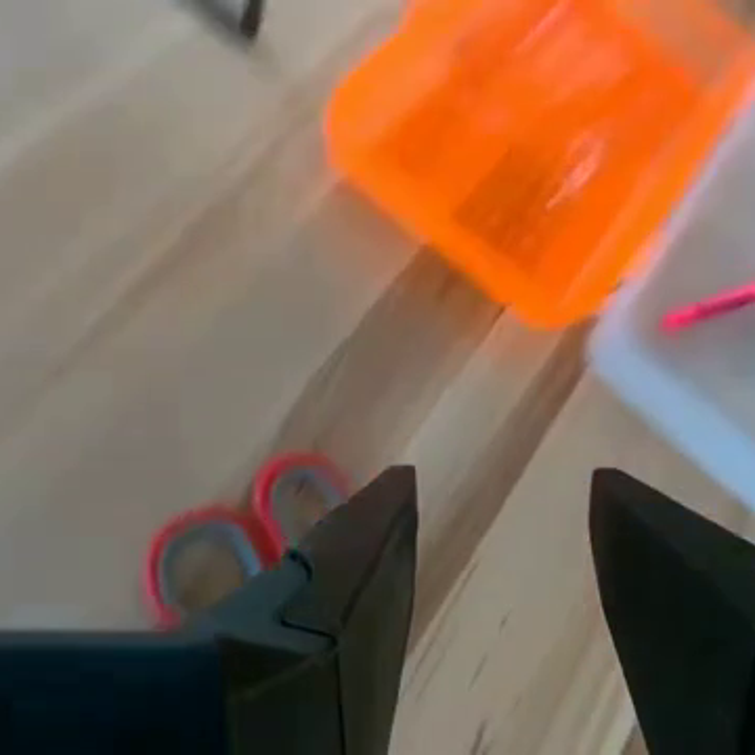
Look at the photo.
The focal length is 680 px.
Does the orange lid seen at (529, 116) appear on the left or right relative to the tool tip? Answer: right
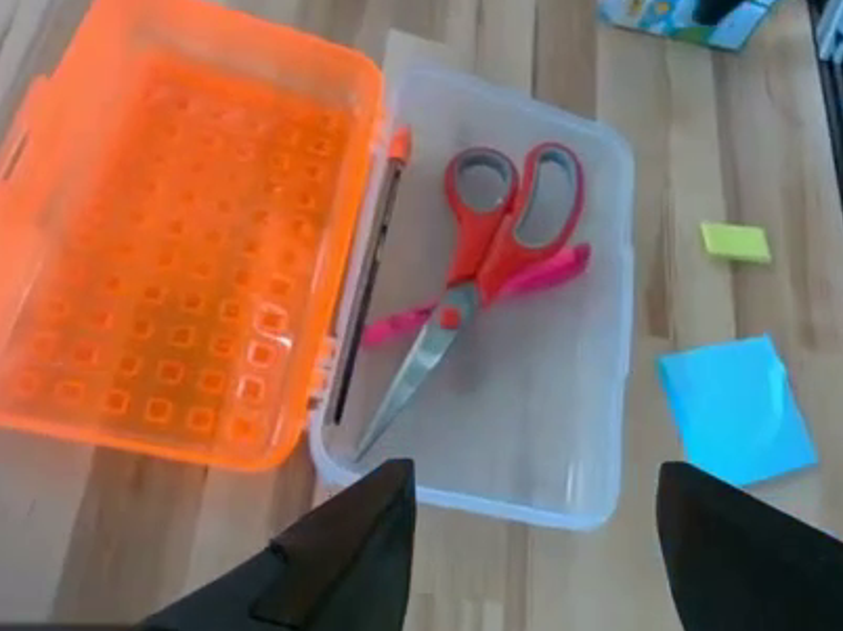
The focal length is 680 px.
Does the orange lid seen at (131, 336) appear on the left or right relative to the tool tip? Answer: left
